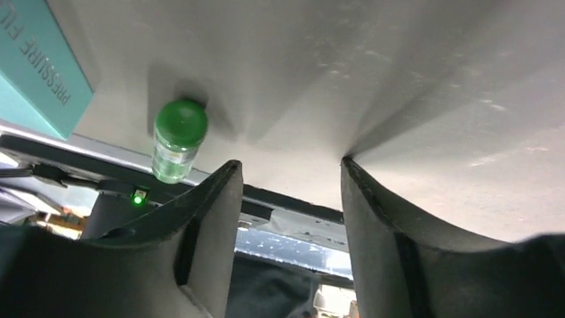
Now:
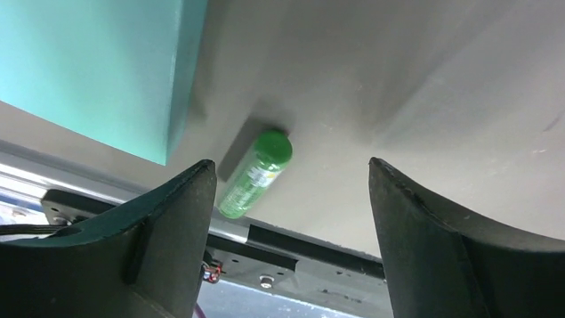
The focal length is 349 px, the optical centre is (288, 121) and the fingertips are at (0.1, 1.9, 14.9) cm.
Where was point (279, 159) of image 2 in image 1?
[189, 138]
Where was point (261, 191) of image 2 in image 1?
[181, 166]
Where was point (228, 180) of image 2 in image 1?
[152, 140]
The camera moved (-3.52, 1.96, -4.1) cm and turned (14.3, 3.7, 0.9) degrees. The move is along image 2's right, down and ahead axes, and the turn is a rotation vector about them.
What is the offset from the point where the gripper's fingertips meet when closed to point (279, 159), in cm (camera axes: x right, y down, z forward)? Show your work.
Match in image 1: (189, 138)
Lens distortion: small
Without the rotation = (189, 138) rotated by (-14.3, -3.7, -0.9) degrees = (160, 232)
Parallax in x = 160 − 279 = -119 px
Pixels from centre = 160 − 288 = -128 px
Depth = (focal length × move right − pixels from centre × move ahead) / parallax = (349 × (-3.52) − (-128) × (-4.1)) / (-119) = (-1228.48 − 524.8) / (-119) = -1753.28 / (-119) = 14.7 cm
Right of the camera = (x − centre x) × depth / focal length = (279 − 288) × 14.7 / 349 = -0.4 cm
Down from the camera = (y − centre y) × depth / focal length = (159 − 121) × 14.7 / 349 = 1.6 cm
From the fingertips = (right, down, depth) − fingertips = (-0.4, 1.6, 14.7) − (0.1, 1.9, 14.9) = (-0.5, -0.3, -0.2) cm
Is that point where the fingertips would close? yes
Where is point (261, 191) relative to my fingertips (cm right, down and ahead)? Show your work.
Match in image 1: (181, 166)
Lens distortion: small
Without the rotation = (181, 166) rotated by (-14.3, -3.7, -0.9) degrees = (149, 264)
Parallax in x = 149 − 261 = -112 px
Pixels from centre = 149 − 288 = -139 px
Depth = (focal length × move right − pixels from centre × move ahead) / parallax = (349 × (-3.52) − (-139) × (-4.1)) / (-112) = (-1228.48 − 569.9) / (-112) = -1798.38 / (-112) = 16.1 cm
Right of the camera = (x − centre x) × depth / focal length = (261 − 288) × 16.1 / 349 = -1.2 cm
Down from the camera = (y − centre y) × depth / focal length = (191 − 121) × 16.1 / 349 = 3.2 cm
From the fingertips = (right, down, depth) − fingertips = (-1.2, 3.2, 16.1) − (0.1, 1.9, 14.9) = (-1.3, 1.3, 1.2) cm
Is that point where the fingertips would close? maybe
